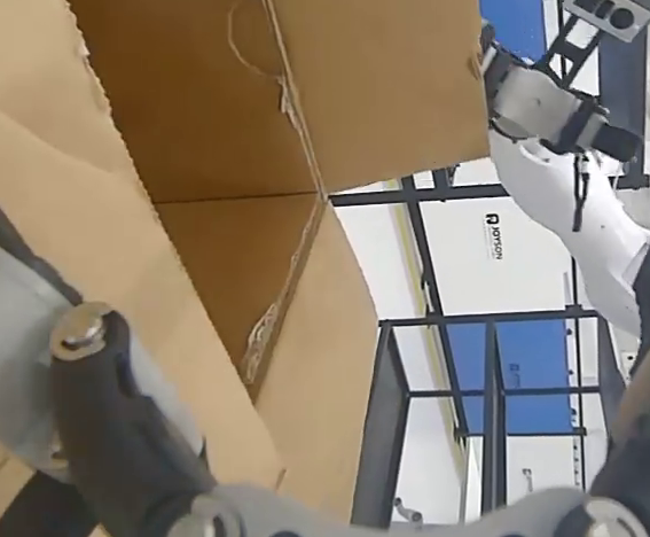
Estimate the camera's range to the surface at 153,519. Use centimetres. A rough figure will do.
7 centimetres
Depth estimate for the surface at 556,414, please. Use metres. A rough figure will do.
3.89 metres
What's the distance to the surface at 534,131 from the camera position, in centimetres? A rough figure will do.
38 centimetres
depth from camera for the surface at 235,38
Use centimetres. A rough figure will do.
32 centimetres
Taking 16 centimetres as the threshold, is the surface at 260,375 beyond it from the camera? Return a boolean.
true
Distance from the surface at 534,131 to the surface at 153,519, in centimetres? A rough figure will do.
37 centimetres
